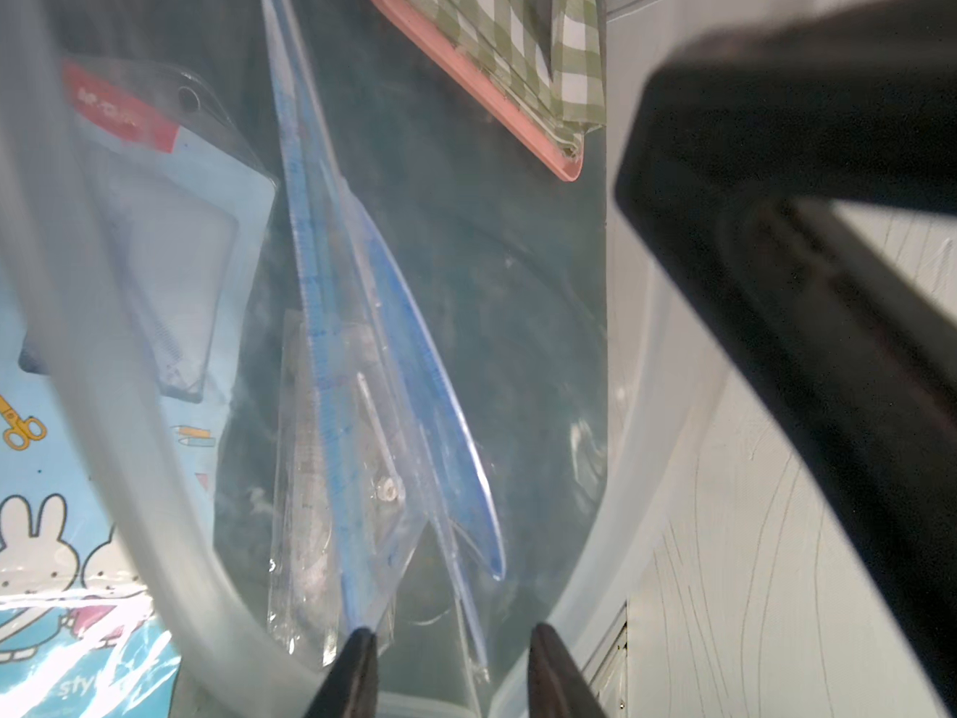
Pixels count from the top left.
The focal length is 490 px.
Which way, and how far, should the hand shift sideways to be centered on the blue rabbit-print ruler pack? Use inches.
My estimate is 5.2 inches left.
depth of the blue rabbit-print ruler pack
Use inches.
Maybe 5.8 inches.
